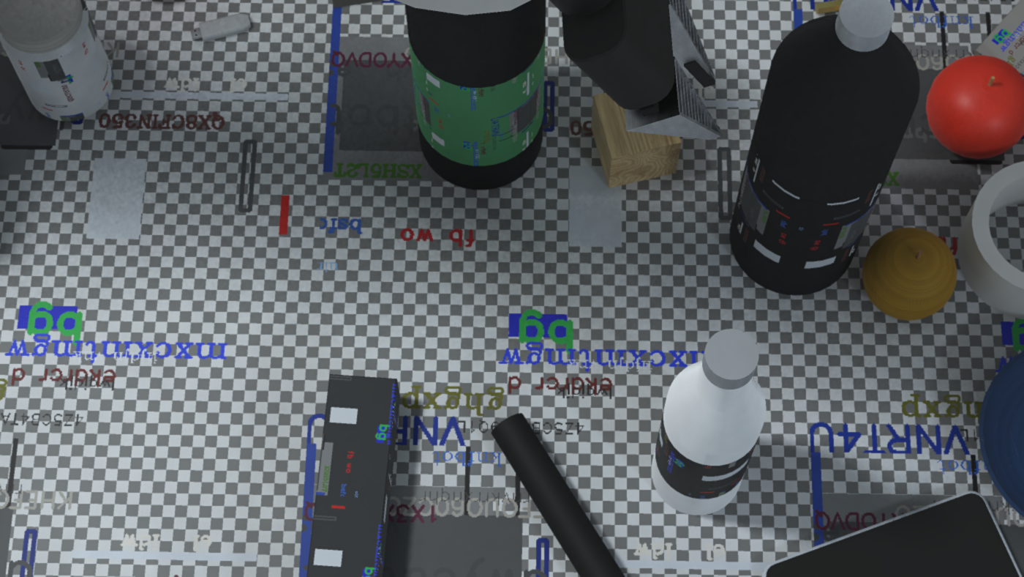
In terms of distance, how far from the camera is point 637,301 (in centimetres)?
134.2

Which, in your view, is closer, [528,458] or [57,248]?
[528,458]

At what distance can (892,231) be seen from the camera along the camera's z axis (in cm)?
131.5

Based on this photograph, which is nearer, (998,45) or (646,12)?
(646,12)

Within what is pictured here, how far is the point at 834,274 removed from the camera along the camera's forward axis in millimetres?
1325

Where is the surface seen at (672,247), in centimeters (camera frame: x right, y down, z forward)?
(11.2, -2.8, 135.6)

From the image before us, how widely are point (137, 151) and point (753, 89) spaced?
17.38 inches

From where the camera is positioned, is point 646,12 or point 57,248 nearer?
point 646,12

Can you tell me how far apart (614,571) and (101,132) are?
48.3 cm

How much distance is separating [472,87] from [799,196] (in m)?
0.215

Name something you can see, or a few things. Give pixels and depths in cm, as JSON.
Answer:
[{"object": "bottle", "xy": [709, 426], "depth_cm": 113.9}, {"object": "plug", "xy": [221, 27], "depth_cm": 141.4}]

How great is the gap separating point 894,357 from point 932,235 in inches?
3.44

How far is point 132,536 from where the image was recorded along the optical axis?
50.47 inches

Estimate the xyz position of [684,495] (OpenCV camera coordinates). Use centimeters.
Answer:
(11.0, 13.2, 125.0)

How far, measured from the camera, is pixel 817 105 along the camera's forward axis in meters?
1.115

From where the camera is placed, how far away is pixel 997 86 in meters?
1.327

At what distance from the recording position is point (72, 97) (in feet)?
4.455

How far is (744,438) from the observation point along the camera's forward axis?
3.785ft
